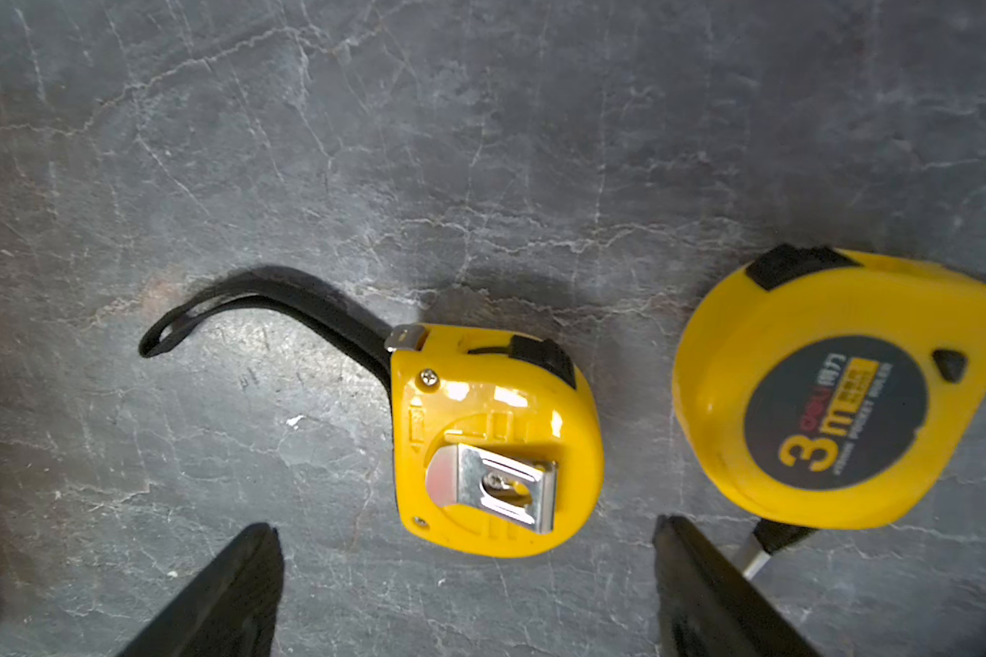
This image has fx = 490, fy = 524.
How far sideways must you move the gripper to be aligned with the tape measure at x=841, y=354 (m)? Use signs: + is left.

-0.075

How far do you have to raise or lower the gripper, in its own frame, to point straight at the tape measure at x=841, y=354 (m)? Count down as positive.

-0.033

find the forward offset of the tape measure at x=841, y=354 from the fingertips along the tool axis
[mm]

20

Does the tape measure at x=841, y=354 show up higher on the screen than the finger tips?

yes

